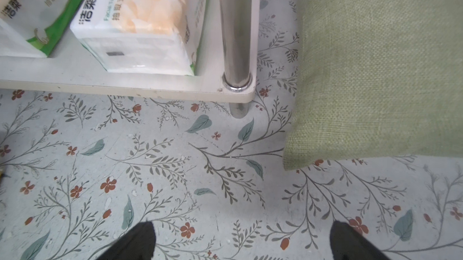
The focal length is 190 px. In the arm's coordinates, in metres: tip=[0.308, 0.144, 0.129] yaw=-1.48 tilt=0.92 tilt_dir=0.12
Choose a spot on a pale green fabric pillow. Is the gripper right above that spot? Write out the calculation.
Pale green fabric pillow: pixel (408, 70)
Where the gripper would land: (246, 230)
Offset right in the image ≈ 0.122 m
Offset up in the image ≈ 0.101 m
Image right, in the arm's axes = (cos(yaw), sin(yaw)) = (cos(-1.48), sin(-1.48)) = (0.091, -0.996)
Image up, in the arm's axes = (-sin(yaw), cos(yaw)) = (0.996, 0.091)
Move = offset right · image right + offset up · image up = 0.122 · (0.091, -0.996) + 0.101 · (0.996, 0.091) = (0.112, -0.112) m
New position = tip + move = (0.308, 0.144) + (0.112, -0.112) = (0.420, 0.032) m
Distance to move = √(0.112² + (-0.112)²) = 0.158 m
Lined up (within 0.02 m)? 0.158 ≥ 0.02, so no
